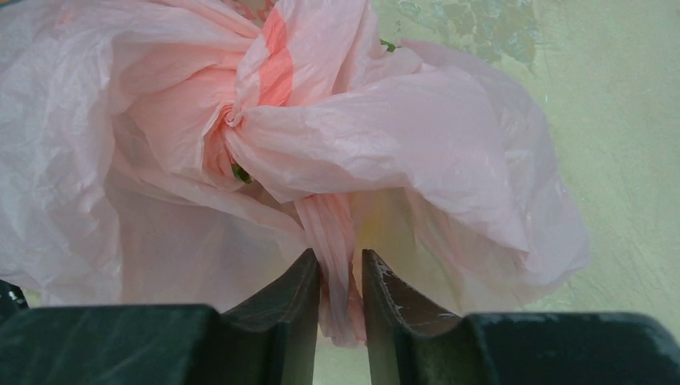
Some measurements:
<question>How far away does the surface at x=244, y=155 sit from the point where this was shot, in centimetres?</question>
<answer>12.7 cm</answer>
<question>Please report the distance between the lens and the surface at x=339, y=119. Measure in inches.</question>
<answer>4.6 in</answer>
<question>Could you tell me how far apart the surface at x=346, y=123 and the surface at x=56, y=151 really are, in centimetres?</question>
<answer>10.6 cm</answer>
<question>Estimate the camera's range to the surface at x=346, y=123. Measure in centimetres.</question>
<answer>11.6 cm</answer>
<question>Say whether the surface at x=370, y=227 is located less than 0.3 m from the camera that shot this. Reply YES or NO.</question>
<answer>YES</answer>
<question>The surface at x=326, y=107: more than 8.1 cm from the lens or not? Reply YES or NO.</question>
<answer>YES</answer>
